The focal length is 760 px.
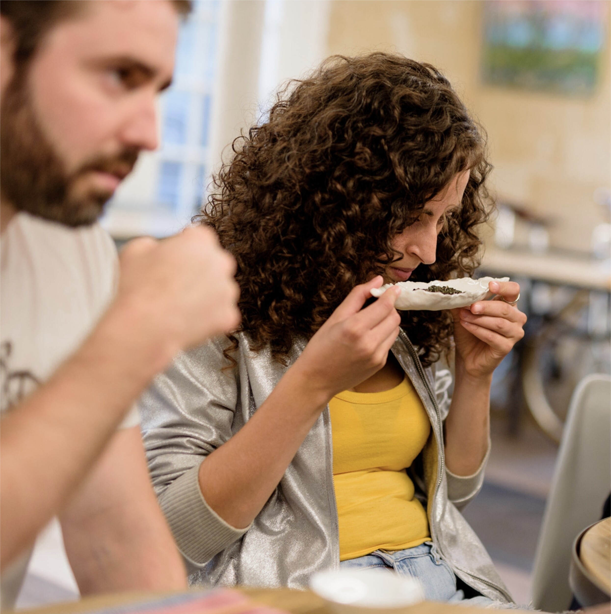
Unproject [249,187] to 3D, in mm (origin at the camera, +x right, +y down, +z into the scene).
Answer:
(-97, -208, 1326)

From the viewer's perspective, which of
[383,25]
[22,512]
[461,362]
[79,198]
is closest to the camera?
[22,512]

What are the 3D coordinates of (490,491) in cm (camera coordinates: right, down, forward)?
(86, 86, 354)

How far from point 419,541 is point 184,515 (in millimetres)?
408

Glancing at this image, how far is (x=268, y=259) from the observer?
128 cm

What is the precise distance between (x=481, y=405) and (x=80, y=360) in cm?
95

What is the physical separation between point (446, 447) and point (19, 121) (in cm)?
102

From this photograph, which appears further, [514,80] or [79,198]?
[514,80]

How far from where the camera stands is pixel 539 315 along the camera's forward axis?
14.4 feet

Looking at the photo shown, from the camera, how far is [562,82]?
226 inches

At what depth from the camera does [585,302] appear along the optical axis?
460cm

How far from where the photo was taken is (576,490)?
5.05ft

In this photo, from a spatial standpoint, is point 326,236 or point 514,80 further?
point 514,80

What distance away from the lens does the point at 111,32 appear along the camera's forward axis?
717 millimetres

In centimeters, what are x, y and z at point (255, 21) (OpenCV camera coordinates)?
(-20, -113, 302)

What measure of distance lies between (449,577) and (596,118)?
16.9ft

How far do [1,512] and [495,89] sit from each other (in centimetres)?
584

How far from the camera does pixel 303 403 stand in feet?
3.58

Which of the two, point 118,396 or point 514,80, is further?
point 514,80

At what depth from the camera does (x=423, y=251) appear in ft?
4.18

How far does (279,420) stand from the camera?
1.10 meters

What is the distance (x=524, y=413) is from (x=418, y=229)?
12.3 feet

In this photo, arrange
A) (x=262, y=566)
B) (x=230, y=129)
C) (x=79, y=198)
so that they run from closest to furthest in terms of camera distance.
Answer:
(x=79, y=198) < (x=262, y=566) < (x=230, y=129)
